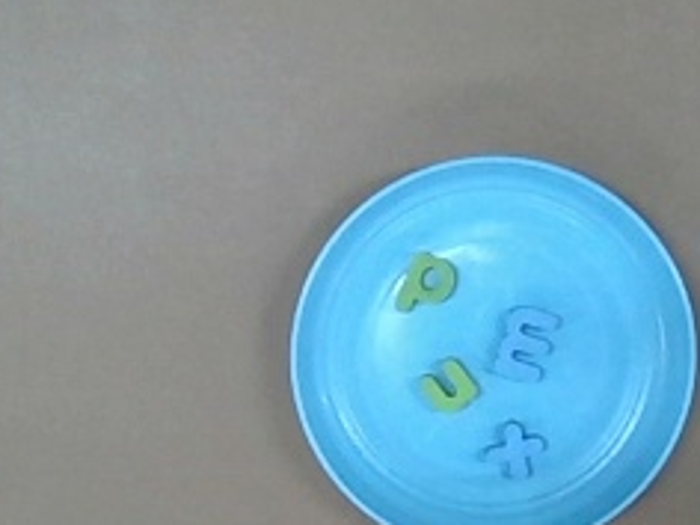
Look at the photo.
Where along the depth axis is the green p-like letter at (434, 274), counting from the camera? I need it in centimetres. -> approx. 58.3cm
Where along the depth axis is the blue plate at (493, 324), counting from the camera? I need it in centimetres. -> approx. 58.6cm
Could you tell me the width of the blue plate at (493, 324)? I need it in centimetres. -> approx. 20.1cm
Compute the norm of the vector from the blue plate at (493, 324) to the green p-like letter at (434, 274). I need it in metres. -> approx. 0.040m
